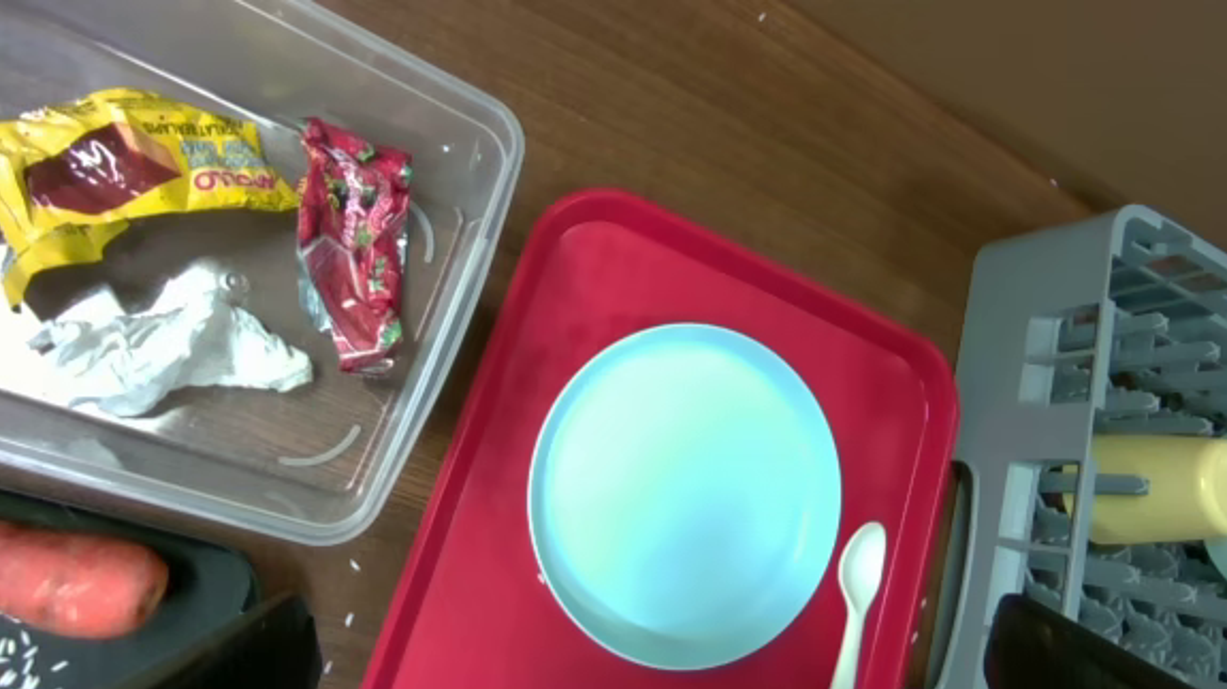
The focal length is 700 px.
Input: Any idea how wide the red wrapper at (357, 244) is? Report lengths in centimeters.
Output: Something like 4.6 centimeters.
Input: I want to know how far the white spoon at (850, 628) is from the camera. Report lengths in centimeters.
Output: 41.7 centimeters or so.
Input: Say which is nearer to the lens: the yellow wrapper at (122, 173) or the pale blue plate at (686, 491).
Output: The yellow wrapper sits closer.
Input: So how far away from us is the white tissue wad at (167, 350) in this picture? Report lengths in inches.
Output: Looks like 11.6 inches.
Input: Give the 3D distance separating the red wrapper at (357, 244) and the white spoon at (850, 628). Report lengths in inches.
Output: I'd say 13.7 inches.
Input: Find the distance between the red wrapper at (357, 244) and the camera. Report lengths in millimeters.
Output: Roughly 327 millimeters.
